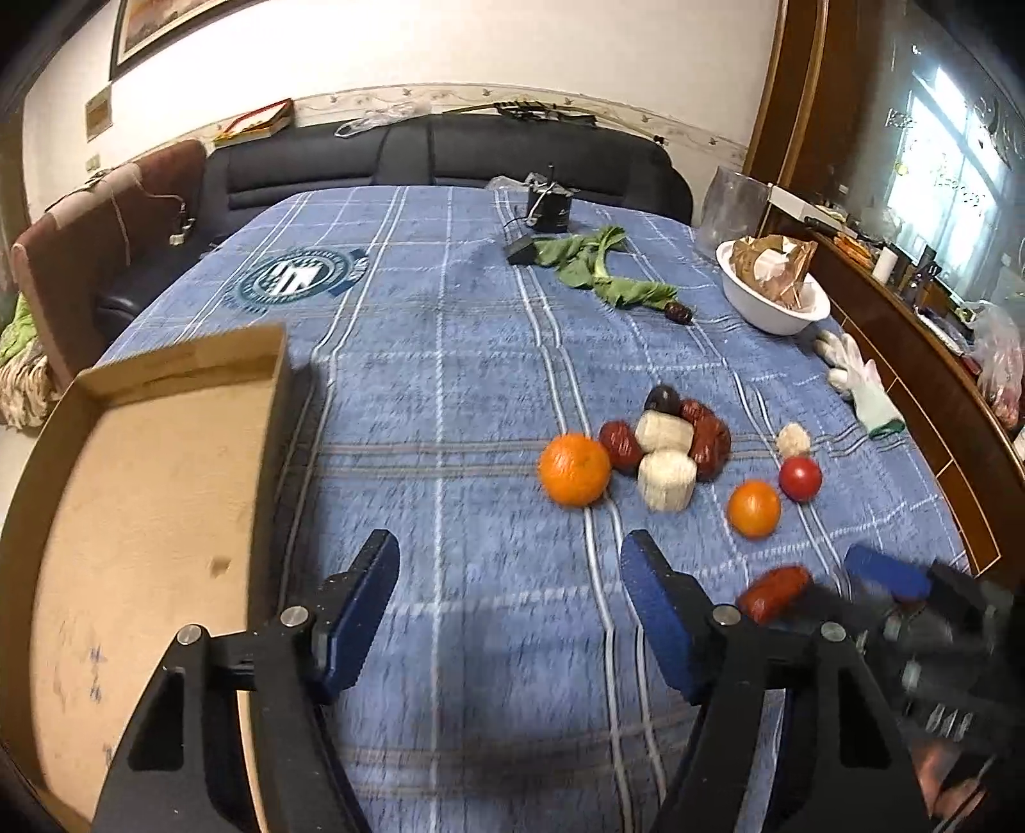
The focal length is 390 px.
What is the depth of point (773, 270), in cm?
34.1
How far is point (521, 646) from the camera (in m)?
0.144
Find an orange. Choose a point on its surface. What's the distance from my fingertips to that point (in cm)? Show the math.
Where the fingertips would meet: at (509, 534), depth ≈ 13.1 cm
Orange: at (574, 470), depth ≈ 18.1 cm
Ahead = object depth - fingertip depth = 18.1 - 13.1 = 5.0 cm
Right of the fingertips ≈ 3.0 cm
Down from the fingertips ≈ -1.7 cm
Total distance = √(ahead² + right² + down²) = √(5.0² + 3.0² + (-1.7)²) = 6.1 cm
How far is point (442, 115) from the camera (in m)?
1.018
